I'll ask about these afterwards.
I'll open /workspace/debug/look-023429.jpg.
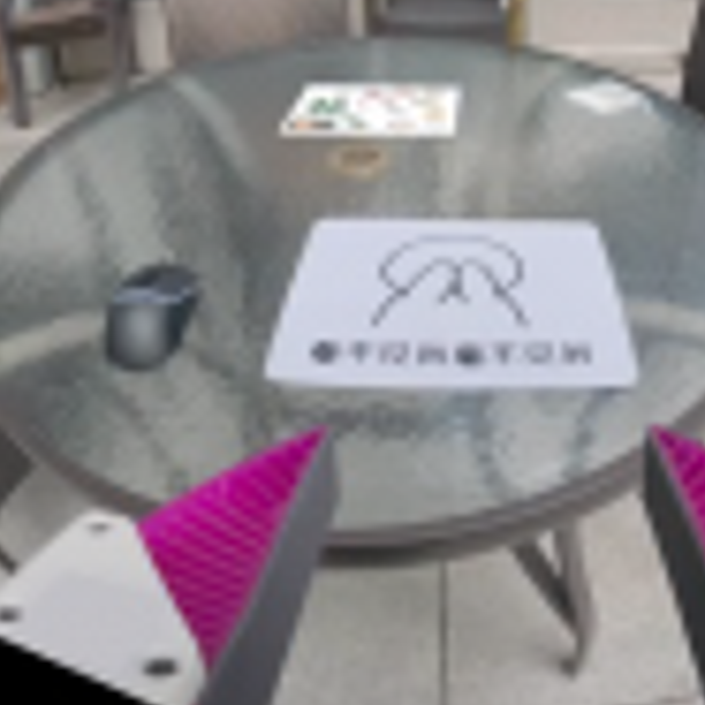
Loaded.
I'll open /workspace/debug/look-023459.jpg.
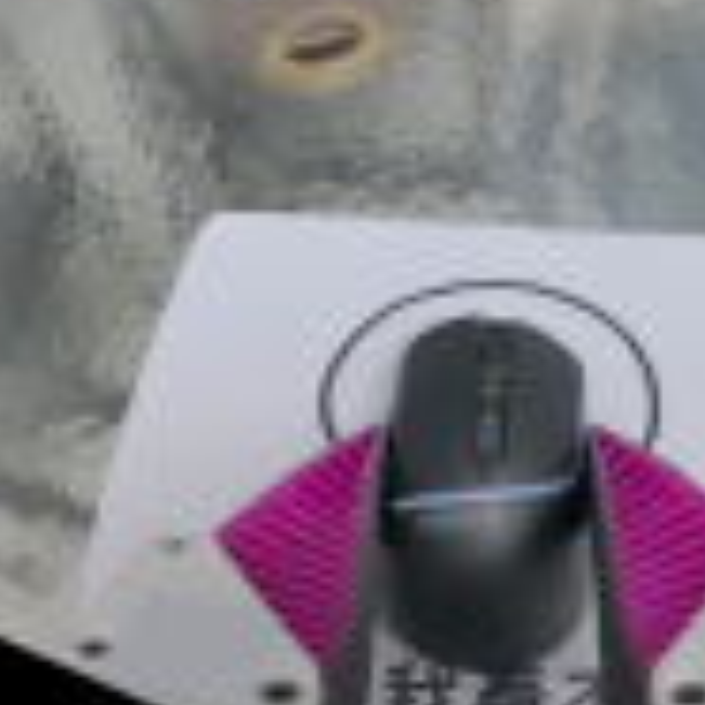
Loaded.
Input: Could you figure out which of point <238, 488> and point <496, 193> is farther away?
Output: point <496, 193>
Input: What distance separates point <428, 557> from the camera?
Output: 15.6 cm
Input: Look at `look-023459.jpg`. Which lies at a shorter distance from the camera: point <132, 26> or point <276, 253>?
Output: point <276, 253>
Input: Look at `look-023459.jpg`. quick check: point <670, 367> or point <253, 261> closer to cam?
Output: point <670, 367>
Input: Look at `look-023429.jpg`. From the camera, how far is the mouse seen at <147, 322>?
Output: 49.5 cm
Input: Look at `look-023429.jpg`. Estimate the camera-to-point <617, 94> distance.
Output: 80.6 cm
